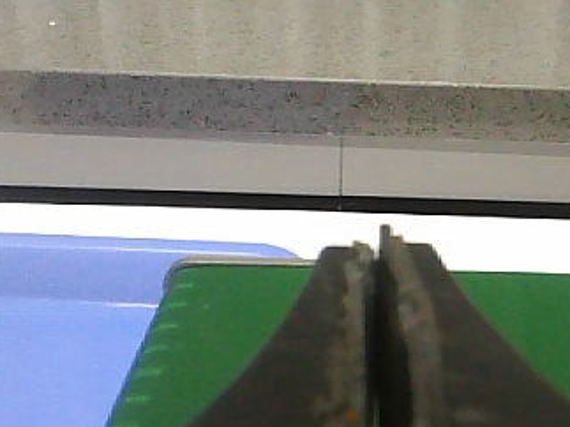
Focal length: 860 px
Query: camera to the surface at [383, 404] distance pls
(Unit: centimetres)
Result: Around 10.8 centimetres
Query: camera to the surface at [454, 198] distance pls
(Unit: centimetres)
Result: Around 60.1 centimetres
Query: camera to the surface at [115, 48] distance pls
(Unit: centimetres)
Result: Around 62.4 centimetres
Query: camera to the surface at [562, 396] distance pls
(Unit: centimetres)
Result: Around 7.8 centimetres
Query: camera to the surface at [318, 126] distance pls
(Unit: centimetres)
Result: Around 57.9 centimetres
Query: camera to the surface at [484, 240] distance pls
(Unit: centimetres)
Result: Around 56.2 centimetres
